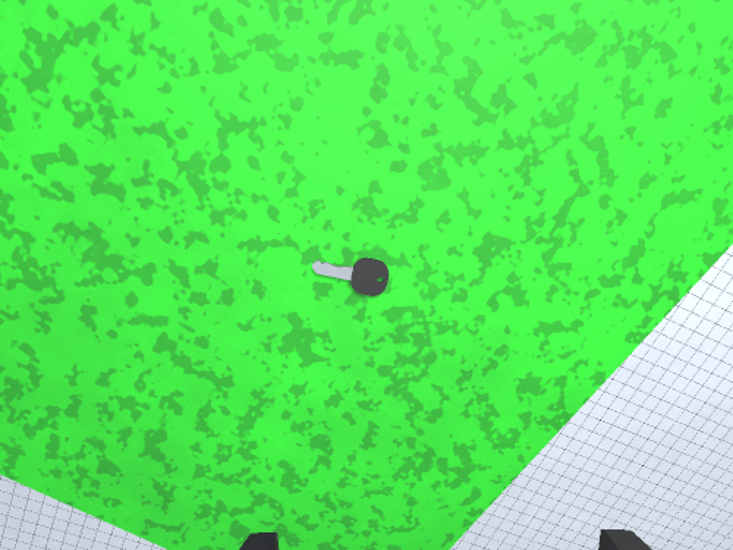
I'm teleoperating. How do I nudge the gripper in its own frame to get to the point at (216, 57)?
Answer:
Left by 10 cm, up by 13 cm and forward by 19 cm
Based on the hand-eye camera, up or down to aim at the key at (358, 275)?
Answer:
Up
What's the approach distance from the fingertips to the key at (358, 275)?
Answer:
20 cm
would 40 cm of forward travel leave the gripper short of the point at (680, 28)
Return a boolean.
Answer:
False
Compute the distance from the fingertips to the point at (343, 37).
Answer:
24 cm
